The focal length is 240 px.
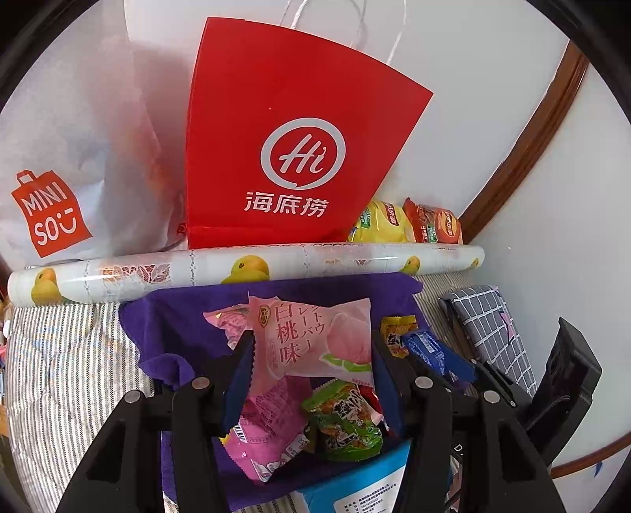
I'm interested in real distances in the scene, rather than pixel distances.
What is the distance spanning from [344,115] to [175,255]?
21.1cm

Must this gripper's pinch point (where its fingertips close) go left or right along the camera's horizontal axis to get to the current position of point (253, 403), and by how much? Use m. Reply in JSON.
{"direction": "left", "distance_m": 0.043}

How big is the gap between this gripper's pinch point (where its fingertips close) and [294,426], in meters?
0.09

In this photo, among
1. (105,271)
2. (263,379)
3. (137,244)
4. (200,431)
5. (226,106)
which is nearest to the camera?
(200,431)

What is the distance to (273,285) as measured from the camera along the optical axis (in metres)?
0.26

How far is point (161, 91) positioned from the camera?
18.5cm

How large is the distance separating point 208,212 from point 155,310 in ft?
0.39

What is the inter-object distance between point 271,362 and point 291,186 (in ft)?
0.62

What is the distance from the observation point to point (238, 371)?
85 millimetres

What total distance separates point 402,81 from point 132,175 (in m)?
0.27

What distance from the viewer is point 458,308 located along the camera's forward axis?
13.91 inches

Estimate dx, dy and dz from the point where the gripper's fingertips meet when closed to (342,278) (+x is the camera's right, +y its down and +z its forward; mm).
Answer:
(40, -29, 174)

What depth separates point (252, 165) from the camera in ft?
0.69

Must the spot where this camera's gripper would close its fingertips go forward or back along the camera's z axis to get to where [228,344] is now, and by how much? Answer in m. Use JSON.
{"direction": "forward", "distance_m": 0.091}

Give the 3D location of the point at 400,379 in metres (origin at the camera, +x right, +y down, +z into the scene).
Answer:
(0.032, 0.038, 0.077)

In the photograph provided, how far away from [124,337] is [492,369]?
0.39 m

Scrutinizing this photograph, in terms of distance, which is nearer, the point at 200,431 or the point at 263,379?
the point at 200,431

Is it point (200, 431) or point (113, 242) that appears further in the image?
point (113, 242)

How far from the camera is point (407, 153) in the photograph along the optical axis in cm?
38.5

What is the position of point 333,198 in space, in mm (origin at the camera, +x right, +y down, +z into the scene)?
(25, -88, 274)

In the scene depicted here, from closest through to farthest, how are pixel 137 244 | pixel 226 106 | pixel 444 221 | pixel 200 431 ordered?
pixel 200 431, pixel 226 106, pixel 137 244, pixel 444 221

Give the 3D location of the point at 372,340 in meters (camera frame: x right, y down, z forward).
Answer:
(0.028, 0.030, 0.106)

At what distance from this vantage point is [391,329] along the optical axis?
0.922 ft

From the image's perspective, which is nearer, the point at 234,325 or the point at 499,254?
the point at 234,325

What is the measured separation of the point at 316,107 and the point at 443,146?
1.162 feet

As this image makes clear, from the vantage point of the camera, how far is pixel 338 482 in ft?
0.46

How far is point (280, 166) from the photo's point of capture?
0.723 feet
